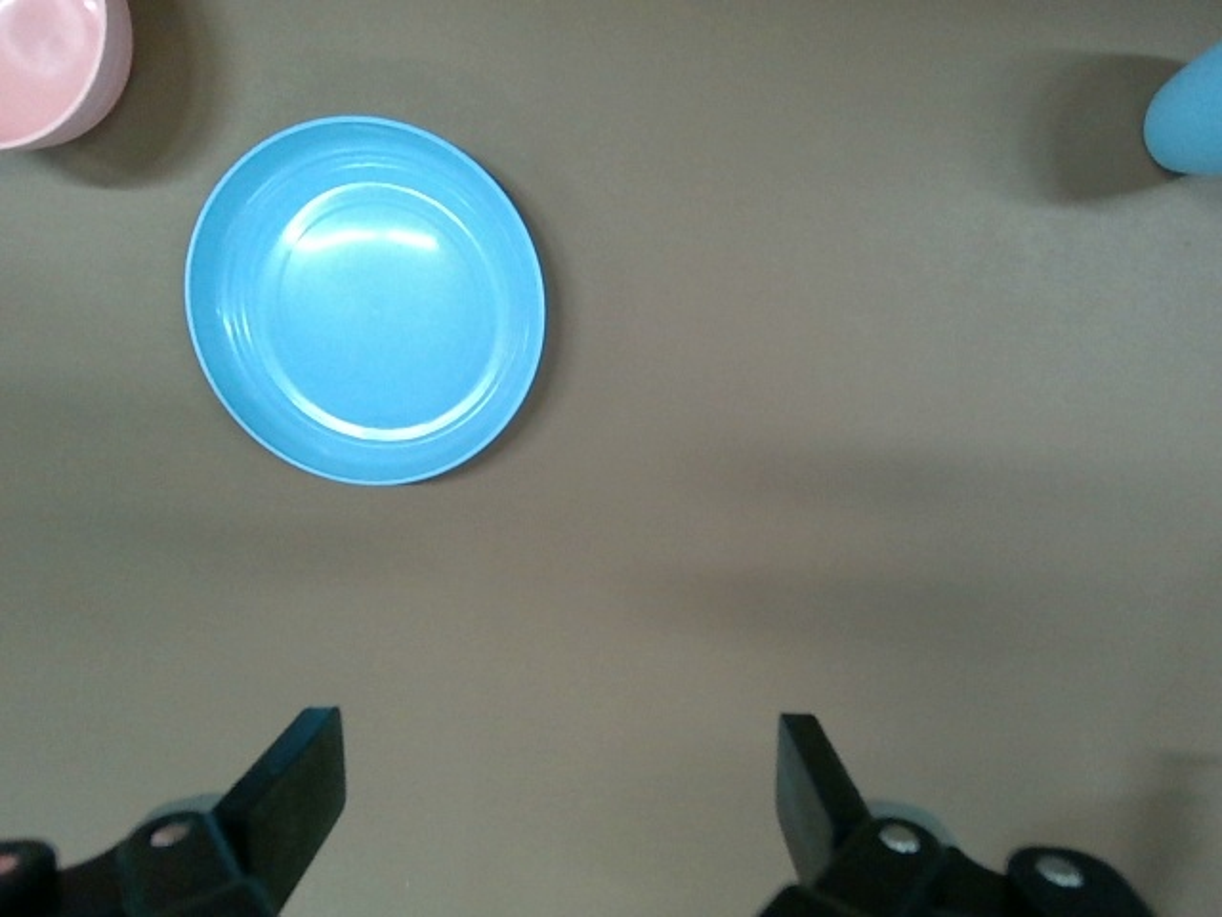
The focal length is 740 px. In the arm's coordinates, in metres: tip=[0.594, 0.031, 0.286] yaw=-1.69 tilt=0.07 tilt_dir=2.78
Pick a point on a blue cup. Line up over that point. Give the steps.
Blue cup: pixel (1188, 107)
Where the gripper would land: (600, 474)
Error right in the image ≈ 0.298 m
Error up in the image ≈ 0.192 m
Image right, in the arm's axes = (cos(yaw), sin(yaw)) = (cos(-1.69), sin(-1.69)) = (-0.119, -0.993)
Image up, in the arm's axes = (-sin(yaw), cos(yaw)) = (0.993, -0.119)
Move = error right * image right + error up * image up = 0.298 * (-0.119, -0.993) + 0.192 * (0.993, -0.119) = (0.155, -0.319) m
Target = tip + move = (0.594, 0.031) + (0.155, -0.319) = (0.749, -0.288) m
Distance to move = sqrt(0.155^2 + (-0.319)^2) = 0.355 m
Lined up to begin with (within 0.02 m)? 0.355 >= 0.02, so no
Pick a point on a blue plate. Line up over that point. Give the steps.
Blue plate: pixel (365, 302)
Where the gripper would land: (600, 474)
Error right in the image ≈ -0.133 m
Error up in the image ≈ 0.103 m
Image right, in the arm's axes = (cos(yaw), sin(yaw)) = (cos(-1.69), sin(-1.69)) = (-0.119, -0.993)
Image up, in the arm's axes = (-sin(yaw), cos(yaw)) = (0.993, -0.119)
Move = error right * image right + error up * image up = -0.133 * (-0.119, -0.993) + 0.103 * (0.993, -0.119) = (0.118, 0.120) m
Target = tip + move = (0.594, 0.031) + (0.118, 0.120) = (0.712, 0.151) m
Distance to move = sqrt(0.118^2 + 0.120^2) = 0.168 m
Lined up to begin with (within 0.02 m)? 0.168 >= 0.02, so no
